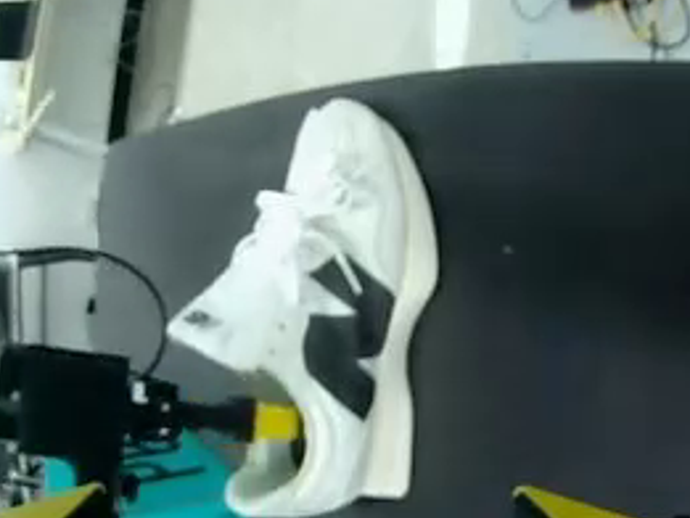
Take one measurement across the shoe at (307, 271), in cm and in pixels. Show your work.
Real size: about 28.3 cm
Edges: (274, 517), (331, 101)
Size in the image = sqrt((331 - 274)^2 + (517 - 101)^2) = 420 px
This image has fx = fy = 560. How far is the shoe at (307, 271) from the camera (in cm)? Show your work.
Distance from the camera = focal length * real size / size in the image = 560 * 28.3 / 420 = 37.7 cm
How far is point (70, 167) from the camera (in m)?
3.00
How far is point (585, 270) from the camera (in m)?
0.28
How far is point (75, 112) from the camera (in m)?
3.01
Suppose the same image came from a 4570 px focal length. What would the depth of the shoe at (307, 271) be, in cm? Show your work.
Distance from the camera = focal length * real size / size in the image = 4570 * 28.3 / 420 = 307.9 cm
